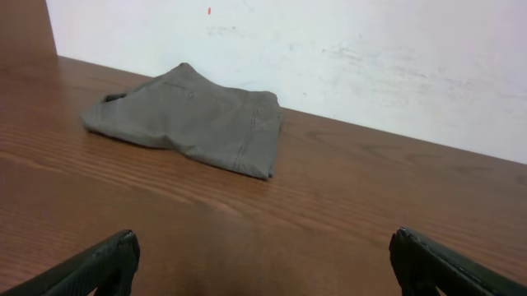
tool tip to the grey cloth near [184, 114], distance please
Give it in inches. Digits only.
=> 14.5
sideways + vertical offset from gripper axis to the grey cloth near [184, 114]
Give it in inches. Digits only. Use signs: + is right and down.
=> -5.2, 2.7
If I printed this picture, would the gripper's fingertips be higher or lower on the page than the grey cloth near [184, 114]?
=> lower
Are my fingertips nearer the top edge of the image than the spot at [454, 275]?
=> yes
